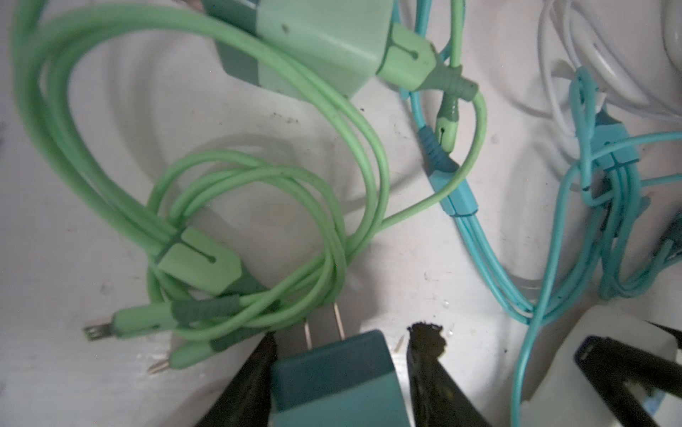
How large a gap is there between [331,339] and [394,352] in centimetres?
3.3

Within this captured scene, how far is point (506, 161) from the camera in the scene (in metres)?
0.125

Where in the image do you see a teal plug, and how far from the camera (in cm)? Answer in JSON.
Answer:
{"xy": [332, 373], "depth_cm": 7.4}

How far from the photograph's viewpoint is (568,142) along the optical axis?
13.7 cm

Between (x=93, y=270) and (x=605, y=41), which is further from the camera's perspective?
(x=605, y=41)

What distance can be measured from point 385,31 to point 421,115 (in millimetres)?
44

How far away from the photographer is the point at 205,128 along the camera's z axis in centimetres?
8.5

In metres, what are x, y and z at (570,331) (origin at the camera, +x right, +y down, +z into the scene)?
(0.143, 0.071, 0.148)

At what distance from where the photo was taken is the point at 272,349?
0.090 meters

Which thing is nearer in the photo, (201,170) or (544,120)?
(201,170)

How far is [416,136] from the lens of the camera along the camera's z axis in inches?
4.31

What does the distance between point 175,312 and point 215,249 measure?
2.0 cm

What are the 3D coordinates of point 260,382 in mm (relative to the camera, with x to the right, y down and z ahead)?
(-25, 52, 77)

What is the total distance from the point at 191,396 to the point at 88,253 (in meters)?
0.060

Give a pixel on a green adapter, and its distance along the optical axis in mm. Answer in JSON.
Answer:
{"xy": [324, 40], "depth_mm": 59}

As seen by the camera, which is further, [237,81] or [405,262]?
[405,262]

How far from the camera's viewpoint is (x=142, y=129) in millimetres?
80

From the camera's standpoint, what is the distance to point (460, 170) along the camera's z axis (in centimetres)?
9.7

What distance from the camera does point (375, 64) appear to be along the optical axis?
64 millimetres
